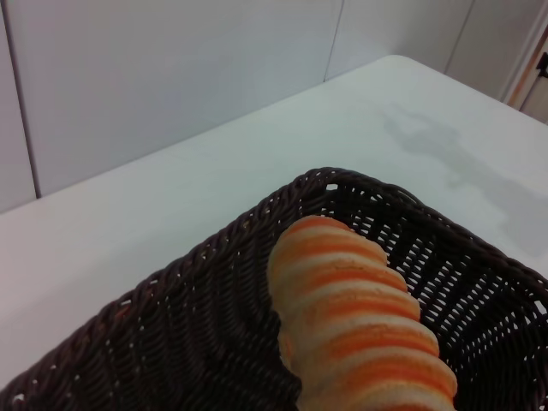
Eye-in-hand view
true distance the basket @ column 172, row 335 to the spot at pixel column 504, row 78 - 1.24 meters
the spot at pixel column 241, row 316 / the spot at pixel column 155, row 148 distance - 0.26 meters
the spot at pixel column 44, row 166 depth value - 0.50 meters
